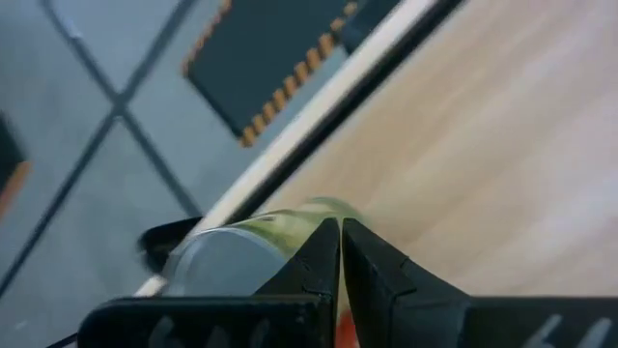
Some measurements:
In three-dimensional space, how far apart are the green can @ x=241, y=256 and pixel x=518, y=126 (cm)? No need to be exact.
15
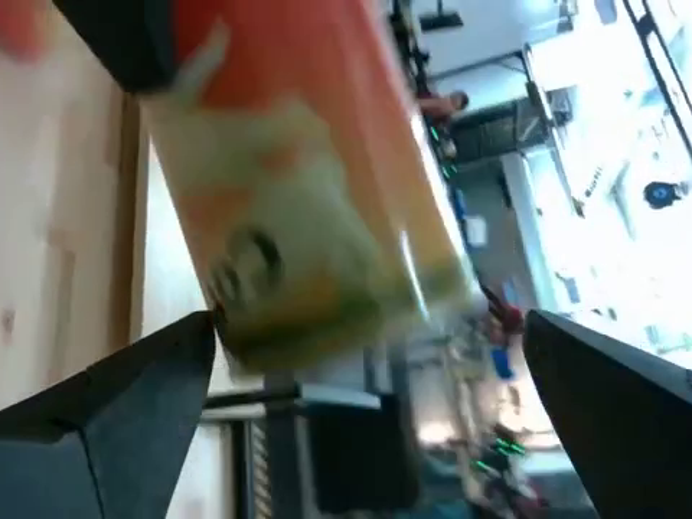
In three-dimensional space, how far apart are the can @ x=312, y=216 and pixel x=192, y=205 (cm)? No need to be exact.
3
